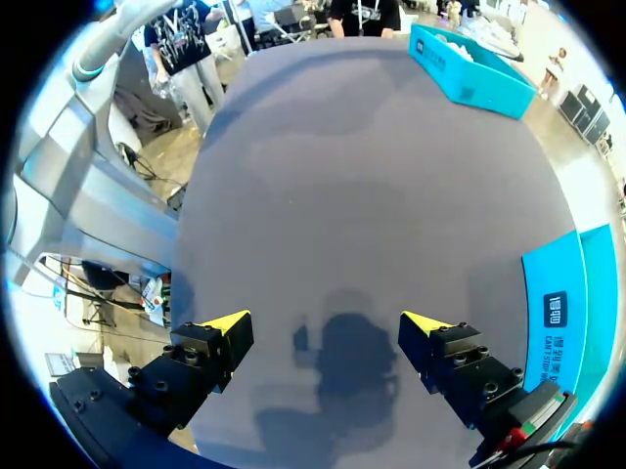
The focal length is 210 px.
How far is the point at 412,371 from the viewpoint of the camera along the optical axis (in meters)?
0.223

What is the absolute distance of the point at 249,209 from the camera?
0.326 m

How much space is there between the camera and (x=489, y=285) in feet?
0.791

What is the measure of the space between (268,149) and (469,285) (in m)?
0.424

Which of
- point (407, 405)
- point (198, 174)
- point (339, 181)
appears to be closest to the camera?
point (407, 405)

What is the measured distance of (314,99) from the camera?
40.3cm

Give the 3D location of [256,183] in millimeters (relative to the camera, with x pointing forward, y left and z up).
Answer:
(341, 124, 101)

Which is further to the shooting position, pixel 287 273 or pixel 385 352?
pixel 287 273

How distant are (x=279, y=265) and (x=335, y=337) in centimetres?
12.9

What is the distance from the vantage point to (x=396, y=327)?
246mm

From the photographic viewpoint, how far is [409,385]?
21.6cm

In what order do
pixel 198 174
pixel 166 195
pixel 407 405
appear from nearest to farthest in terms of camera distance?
1. pixel 407 405
2. pixel 198 174
3. pixel 166 195

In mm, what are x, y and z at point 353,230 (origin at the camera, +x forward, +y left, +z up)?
(294, -39, 15)

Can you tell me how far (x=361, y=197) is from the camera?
1.012ft

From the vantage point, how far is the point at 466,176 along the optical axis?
0.301m

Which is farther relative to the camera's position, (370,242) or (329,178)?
(329,178)

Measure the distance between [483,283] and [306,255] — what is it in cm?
27.7

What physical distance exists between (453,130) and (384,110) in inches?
6.19

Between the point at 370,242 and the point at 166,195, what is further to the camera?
the point at 166,195

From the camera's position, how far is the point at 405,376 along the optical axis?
22.2 centimetres

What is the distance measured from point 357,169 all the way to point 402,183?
0.078 m

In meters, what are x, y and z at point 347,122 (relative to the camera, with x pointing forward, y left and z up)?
(0.364, -0.042, 0.236)

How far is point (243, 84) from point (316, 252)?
617mm
